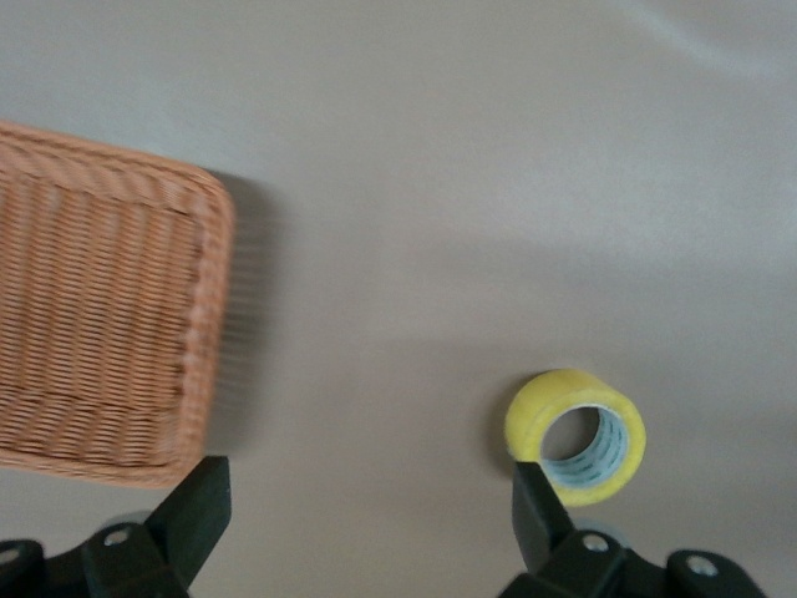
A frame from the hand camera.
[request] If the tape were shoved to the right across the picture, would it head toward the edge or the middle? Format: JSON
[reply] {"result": "the edge"}
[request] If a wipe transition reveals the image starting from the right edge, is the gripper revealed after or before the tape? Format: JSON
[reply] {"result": "after"}
